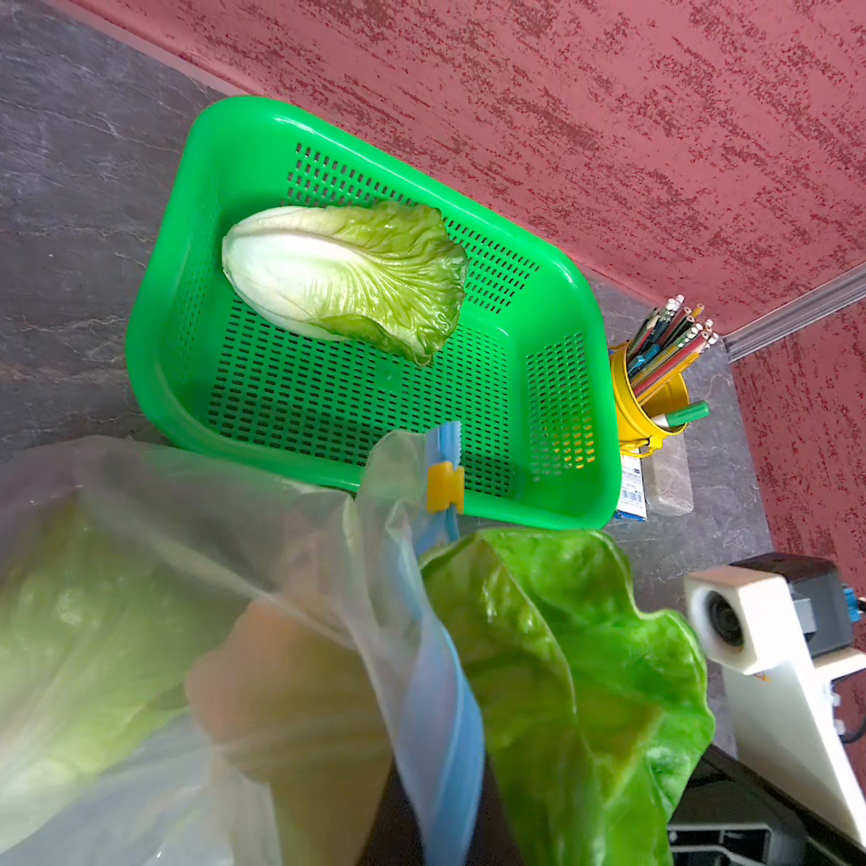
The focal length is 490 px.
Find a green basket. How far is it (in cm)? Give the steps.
Pixel: (255, 395)
Opposite edges: (153, 253), (610, 378)
Size in pixels = √((610 − 153)² + (378 − 253)²) = 474 px
Actual size ≈ 37.3 cm
Distance = focal length × actual size ÷ size in pixels = 490 × 37.3 ÷ 474 = 38.6 cm
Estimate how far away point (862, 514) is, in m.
0.684
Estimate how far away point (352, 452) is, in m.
0.403
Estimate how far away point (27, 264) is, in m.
0.328
